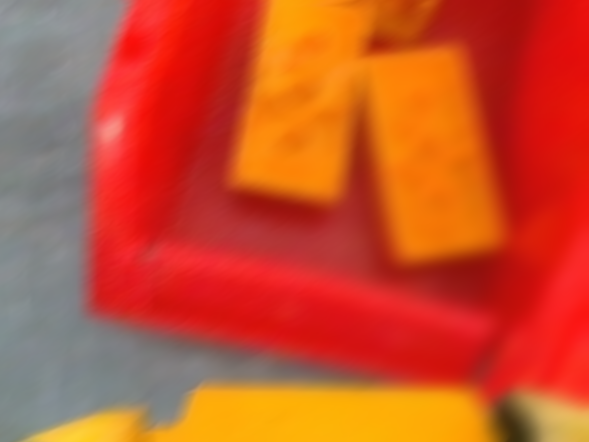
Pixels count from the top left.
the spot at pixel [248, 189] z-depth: 23.5 cm
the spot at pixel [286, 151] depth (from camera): 21.9 cm
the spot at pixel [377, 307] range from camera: 19.1 cm
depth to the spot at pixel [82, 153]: 24.2 cm
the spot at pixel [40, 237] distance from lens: 23.5 cm
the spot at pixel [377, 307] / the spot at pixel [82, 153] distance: 11.1 cm
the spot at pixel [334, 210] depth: 23.7 cm
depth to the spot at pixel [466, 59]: 25.4 cm
